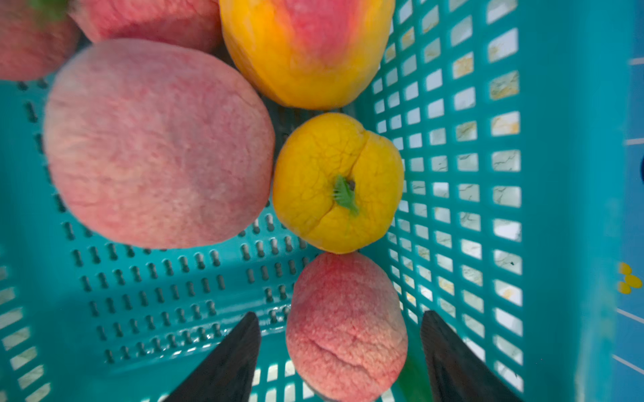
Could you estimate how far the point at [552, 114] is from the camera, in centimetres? 6.3 centimetres.
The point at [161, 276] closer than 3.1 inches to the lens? No.
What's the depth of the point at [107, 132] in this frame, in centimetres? 6.4 centimetres.
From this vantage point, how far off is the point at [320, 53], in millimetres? 80 millimetres.
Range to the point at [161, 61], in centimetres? 6.5 centimetres.
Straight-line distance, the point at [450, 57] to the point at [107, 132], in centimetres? 11.8 centimetres.
